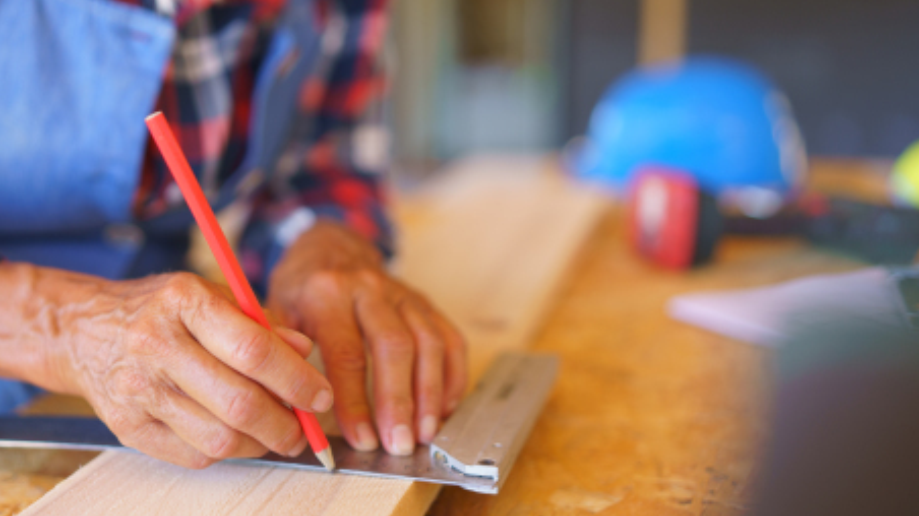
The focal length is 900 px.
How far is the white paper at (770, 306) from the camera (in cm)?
86.5
